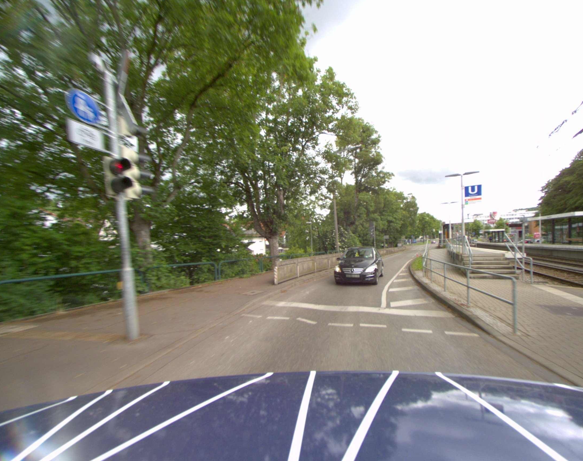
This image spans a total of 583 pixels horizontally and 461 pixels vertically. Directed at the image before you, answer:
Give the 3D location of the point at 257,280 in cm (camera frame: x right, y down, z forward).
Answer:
(-151, 235, 1137)

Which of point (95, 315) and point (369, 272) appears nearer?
point (95, 315)

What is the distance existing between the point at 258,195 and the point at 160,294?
8546 mm

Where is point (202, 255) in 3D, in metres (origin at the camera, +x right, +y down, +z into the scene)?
(-3.93, 1.16, 11.40)

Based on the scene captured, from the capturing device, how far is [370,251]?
11.8 m

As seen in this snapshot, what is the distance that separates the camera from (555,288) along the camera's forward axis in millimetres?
6998

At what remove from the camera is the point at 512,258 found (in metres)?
9.85

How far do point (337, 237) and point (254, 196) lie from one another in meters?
10.6

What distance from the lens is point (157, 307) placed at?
22.3ft

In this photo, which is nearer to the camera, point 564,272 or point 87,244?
point 87,244

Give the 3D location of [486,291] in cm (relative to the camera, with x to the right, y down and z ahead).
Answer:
(619, 191, 705)

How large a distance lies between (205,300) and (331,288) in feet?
14.8

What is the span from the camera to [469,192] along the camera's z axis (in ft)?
36.9

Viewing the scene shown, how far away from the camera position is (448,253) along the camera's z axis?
17.7 metres

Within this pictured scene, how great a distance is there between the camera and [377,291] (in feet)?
28.3

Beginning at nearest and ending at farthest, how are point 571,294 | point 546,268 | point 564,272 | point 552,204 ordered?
1. point 571,294
2. point 564,272
3. point 546,268
4. point 552,204

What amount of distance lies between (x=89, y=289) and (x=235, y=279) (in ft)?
16.4

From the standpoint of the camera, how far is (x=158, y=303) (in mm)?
7238

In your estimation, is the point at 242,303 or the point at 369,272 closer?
the point at 242,303

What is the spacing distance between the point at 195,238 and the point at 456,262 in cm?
1328

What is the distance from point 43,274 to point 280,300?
21.2 ft

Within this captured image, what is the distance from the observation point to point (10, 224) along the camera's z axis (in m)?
6.18

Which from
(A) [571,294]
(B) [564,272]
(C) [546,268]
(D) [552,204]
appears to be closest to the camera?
(A) [571,294]
